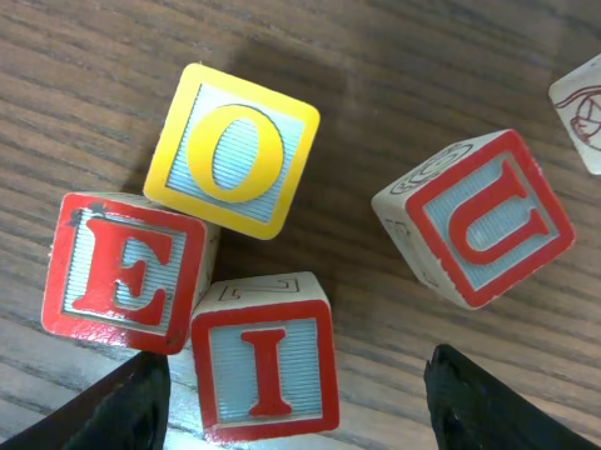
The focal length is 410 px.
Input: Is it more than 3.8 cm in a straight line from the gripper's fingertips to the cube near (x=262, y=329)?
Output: No
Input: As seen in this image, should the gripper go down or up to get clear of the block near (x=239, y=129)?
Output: down
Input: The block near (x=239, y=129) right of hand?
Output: No
